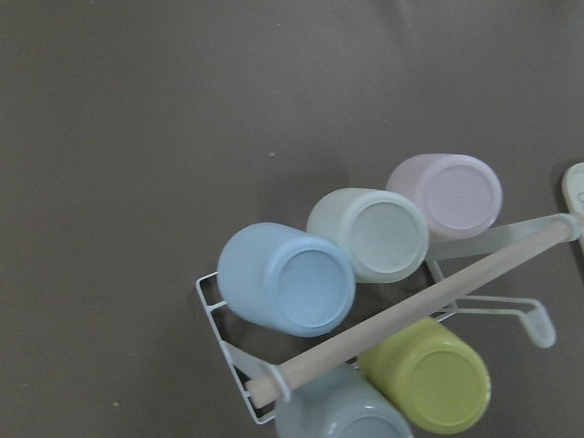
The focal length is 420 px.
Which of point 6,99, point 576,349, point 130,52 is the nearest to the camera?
point 6,99

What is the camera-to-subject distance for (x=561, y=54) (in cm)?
57.5

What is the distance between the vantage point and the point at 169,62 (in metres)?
0.404

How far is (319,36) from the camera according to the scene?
46.1 centimetres

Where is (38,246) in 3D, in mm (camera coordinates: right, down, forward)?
(-205, 20, 342)

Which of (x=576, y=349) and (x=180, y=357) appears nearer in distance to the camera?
(x=180, y=357)

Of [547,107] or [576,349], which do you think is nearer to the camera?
[576,349]

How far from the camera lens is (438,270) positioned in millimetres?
441

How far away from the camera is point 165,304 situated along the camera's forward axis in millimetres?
362

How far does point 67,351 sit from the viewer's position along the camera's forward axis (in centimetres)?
33.4

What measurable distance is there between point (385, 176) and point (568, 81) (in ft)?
1.073

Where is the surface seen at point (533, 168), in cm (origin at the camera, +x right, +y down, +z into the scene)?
(29.5, -6.5, 52.0)

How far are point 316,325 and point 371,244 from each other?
62mm

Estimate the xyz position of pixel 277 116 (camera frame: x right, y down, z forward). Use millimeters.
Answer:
(-15, -106, 428)

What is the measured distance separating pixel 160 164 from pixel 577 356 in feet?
1.655

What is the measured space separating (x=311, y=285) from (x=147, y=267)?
0.621ft

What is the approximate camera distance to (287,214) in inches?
16.23

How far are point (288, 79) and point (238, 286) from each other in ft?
0.892

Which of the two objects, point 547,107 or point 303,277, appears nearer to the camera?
point 303,277

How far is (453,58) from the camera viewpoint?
1.683ft

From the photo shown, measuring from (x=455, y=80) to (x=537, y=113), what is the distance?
12.4 cm

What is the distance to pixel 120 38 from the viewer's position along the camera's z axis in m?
0.394

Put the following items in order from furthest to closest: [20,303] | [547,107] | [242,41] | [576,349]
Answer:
[547,107] → [576,349] → [242,41] → [20,303]
